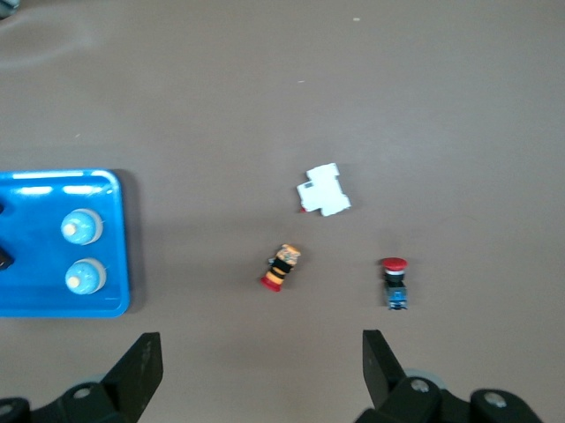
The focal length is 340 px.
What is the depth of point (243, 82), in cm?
56.1
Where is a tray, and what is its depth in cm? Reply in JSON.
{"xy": [36, 198], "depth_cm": 62.0}
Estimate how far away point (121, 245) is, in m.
0.581
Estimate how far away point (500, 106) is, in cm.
52.5
